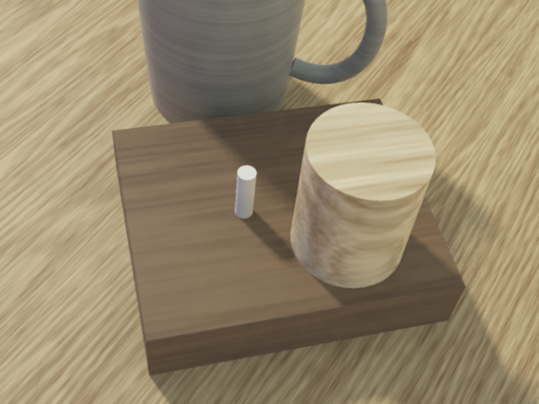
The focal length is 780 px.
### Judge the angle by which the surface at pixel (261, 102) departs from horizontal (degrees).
~86 degrees.

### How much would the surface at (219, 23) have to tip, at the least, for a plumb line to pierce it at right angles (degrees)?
~88 degrees.

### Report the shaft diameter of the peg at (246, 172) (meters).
~0.007 m.

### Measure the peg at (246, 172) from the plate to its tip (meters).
~0.025 m.

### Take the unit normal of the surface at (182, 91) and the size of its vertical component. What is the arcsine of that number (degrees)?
~4 degrees.

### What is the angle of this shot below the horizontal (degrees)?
~52 degrees.

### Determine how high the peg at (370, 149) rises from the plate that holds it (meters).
~0.056 m.

